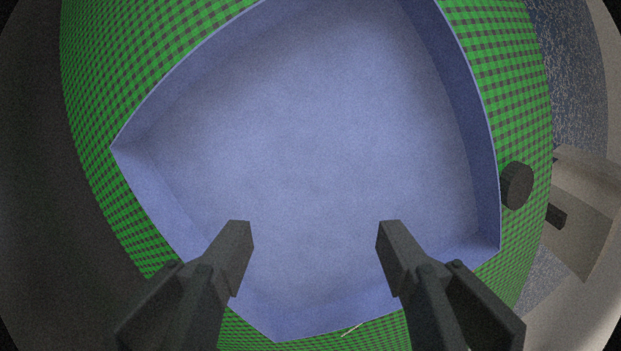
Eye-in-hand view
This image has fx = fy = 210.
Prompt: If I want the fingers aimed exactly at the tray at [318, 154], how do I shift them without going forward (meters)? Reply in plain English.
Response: To line the gripper up with the tray, it should move 0.003 meters to the right and 0.026 meters up.

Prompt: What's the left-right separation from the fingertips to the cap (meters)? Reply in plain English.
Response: Laterally, the cap lies away from the gripper tips by 0.218 meters to the right.

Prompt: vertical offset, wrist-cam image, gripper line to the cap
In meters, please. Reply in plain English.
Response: In the tool frame, the cap's up/down displacement from the approach line is 0.007 meters up.

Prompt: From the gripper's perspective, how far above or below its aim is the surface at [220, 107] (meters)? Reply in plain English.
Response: To line the gripper up with the surface at [220, 107] in its own frame, it must move 0.067 meters up.

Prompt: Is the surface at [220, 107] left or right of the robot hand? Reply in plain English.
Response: Relative to the gripper, the surface at [220, 107] is on the left.

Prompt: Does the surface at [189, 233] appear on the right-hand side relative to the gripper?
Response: no

